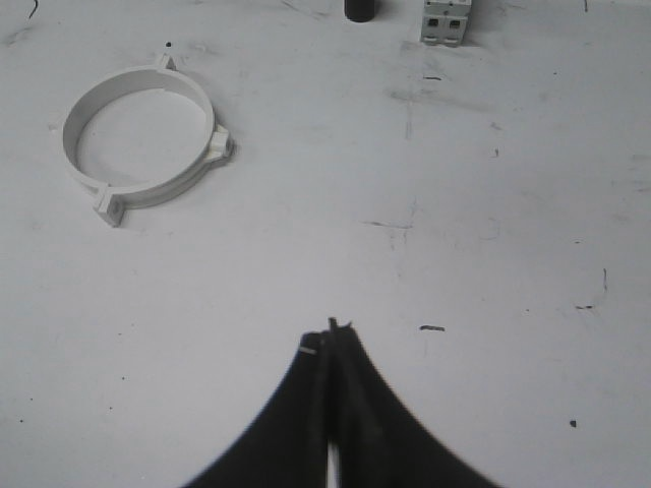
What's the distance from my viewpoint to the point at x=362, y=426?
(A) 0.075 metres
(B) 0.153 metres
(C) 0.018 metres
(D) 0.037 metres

(A) 0.075 metres

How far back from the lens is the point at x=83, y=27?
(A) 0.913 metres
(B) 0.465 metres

(B) 0.465 metres

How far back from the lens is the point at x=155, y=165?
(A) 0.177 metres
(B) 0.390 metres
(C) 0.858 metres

(B) 0.390 metres

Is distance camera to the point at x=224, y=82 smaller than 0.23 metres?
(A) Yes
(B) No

(B) No

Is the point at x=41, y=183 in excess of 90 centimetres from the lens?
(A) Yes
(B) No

(B) No

